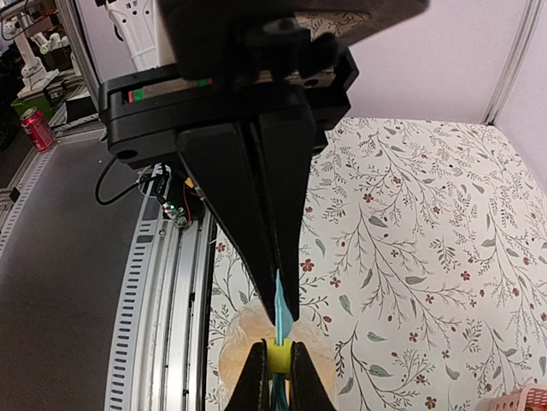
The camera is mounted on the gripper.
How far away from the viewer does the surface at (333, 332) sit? Roughly 33.9 cm.
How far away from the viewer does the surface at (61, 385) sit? Roughly 27.8 cm.
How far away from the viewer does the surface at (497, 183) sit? Roughly 48.6 cm.
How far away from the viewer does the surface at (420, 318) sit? Roughly 33.9 cm.
